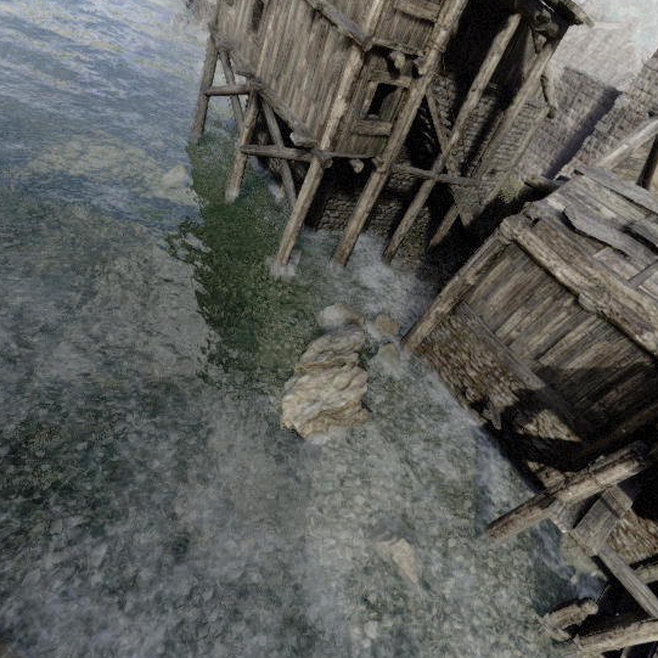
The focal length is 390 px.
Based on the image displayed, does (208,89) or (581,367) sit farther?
(208,89)

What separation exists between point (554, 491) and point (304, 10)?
13.3 meters

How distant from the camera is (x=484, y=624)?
25.6ft

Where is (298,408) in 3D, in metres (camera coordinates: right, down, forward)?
(-0.64, 1.73, 8.62)

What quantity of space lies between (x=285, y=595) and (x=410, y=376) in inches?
262

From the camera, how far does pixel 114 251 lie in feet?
39.8

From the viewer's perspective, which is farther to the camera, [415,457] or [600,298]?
[415,457]

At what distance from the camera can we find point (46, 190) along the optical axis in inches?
513

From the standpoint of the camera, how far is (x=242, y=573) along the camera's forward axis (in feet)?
24.1

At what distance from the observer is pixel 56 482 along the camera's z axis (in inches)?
295

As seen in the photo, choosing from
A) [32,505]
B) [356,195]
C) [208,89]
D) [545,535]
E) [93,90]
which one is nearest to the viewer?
[32,505]

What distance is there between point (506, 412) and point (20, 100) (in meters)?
21.3

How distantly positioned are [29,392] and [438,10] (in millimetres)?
12753

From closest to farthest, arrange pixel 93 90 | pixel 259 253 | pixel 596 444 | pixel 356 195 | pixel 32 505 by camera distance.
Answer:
1. pixel 32 505
2. pixel 596 444
3. pixel 259 253
4. pixel 356 195
5. pixel 93 90

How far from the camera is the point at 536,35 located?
13.4 m

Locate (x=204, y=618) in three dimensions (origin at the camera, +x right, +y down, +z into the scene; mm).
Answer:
(-2058, 4853, 6747)

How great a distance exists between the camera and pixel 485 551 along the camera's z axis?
8.82 m

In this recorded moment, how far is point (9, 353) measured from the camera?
8886mm

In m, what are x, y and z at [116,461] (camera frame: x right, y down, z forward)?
(-4.20, 2.63, 8.05)

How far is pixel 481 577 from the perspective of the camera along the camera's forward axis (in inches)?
332

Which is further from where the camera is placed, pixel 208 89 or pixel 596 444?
pixel 208 89

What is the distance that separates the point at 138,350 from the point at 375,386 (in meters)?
6.32

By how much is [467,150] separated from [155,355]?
14676mm
